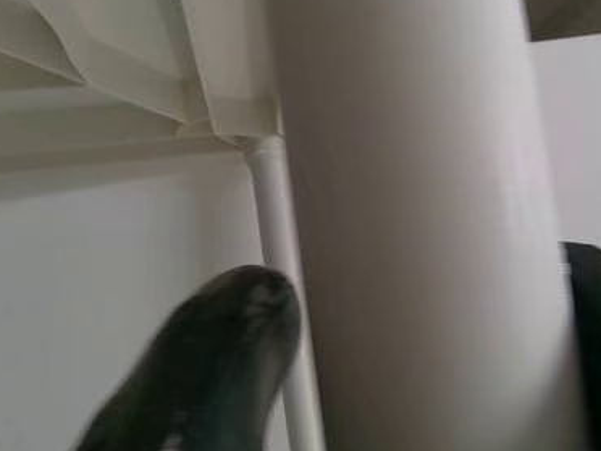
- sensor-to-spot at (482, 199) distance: 0.070 metres.
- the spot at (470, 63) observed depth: 0.071 metres.
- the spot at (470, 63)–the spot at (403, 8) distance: 0.010 metres.
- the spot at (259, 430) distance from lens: 0.072 metres.
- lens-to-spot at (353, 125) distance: 0.072 metres.
